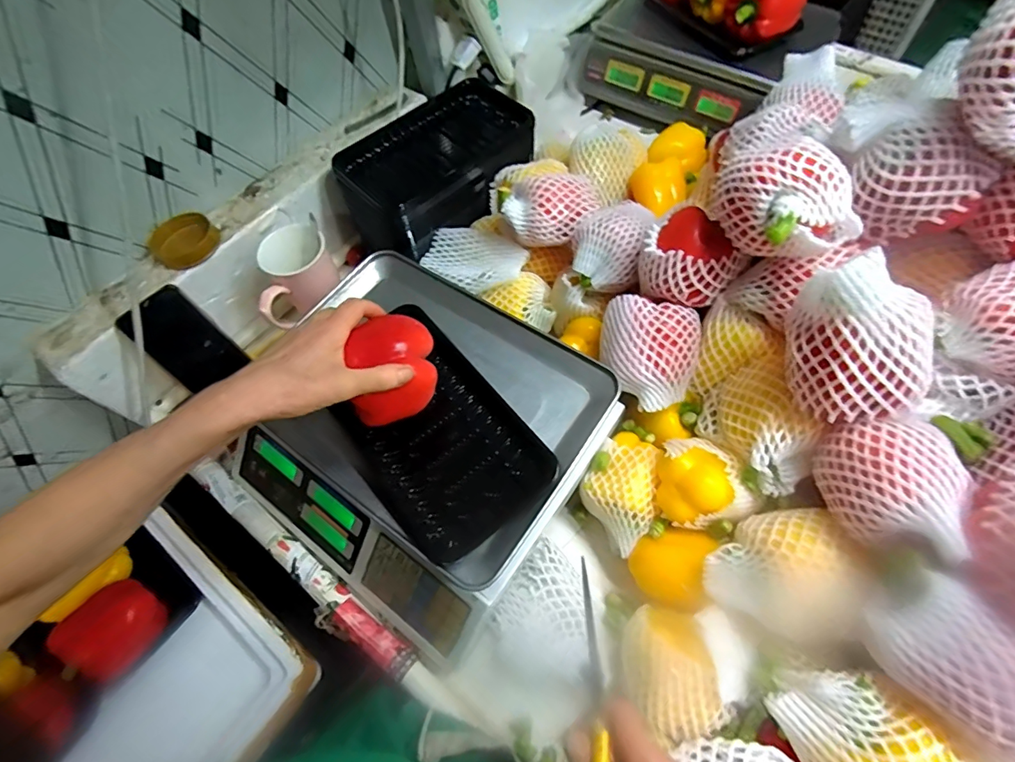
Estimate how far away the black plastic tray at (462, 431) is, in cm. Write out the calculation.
Opposite edges: (394, 311), (552, 485)
Physical span ≈ 22.5 cm
Span in the image = √((552 − 394)² + (485 − 311)²) = 235 px
Focal length ≈ 480 px
Depth = focal length × physical span ÷ span in the image = 480 × 22.5 ÷ 235 = 46.0 cm
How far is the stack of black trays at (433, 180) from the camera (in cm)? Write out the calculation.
Opposite edges: (352, 222), (534, 116)
Physical span ≈ 29.1 cm
Span in the image = √((534 − 352)² + (222 − 116)²) = 211 px
Depth = focal length × physical span ÷ span in the image = 480 × 29.1 ÷ 211 = 66.2 cm
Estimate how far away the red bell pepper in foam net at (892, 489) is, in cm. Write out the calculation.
Opposite edges: (814, 479), (973, 480)
Physical span ≈ 11.5 cm
Span in the image = √((973 − 814)² + (480 − 479)²) = 159 px
Depth = focal length × physical span ÷ span in the image = 480 × 11.5 ÷ 159 = 34.7 cm
